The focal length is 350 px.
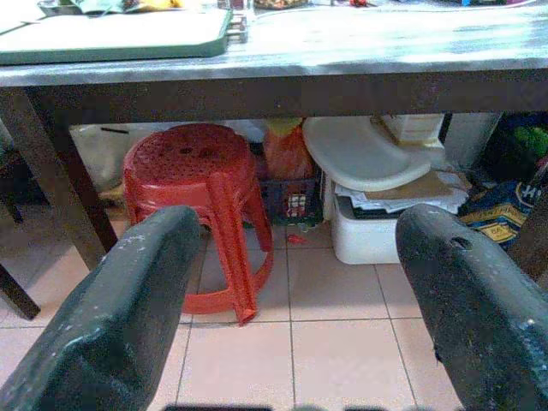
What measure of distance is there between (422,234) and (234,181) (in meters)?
0.651

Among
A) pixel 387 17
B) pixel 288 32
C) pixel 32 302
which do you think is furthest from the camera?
pixel 32 302

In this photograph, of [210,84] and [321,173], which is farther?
[321,173]

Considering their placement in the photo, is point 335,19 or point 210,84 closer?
point 210,84

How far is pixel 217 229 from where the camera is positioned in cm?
74.4

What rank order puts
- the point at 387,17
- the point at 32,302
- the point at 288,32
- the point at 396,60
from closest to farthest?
the point at 396,60, the point at 288,32, the point at 387,17, the point at 32,302

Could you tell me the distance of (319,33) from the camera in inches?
23.12

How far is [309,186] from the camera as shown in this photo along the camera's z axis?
1.121 metres

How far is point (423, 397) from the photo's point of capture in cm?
79.1

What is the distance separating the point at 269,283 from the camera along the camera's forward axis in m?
1.039

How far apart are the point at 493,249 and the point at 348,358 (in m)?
0.889

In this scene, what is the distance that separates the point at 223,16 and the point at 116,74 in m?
0.259

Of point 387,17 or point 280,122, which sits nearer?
point 387,17

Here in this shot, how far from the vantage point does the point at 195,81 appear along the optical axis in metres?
0.481

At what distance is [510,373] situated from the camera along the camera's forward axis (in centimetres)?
5.7

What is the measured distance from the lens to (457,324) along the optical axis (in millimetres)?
72

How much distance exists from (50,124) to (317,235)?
32.94 inches

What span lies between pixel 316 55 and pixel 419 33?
0.680 ft

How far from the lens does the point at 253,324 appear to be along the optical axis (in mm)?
940

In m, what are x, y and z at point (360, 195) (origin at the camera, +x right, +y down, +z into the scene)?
(0.231, -0.022, 0.941)

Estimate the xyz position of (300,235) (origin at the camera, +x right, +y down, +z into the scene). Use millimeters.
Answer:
(86, 108, 1173)

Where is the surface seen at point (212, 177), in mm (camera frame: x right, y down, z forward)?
(-122, -52, 696)

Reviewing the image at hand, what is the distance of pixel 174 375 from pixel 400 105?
2.569 feet
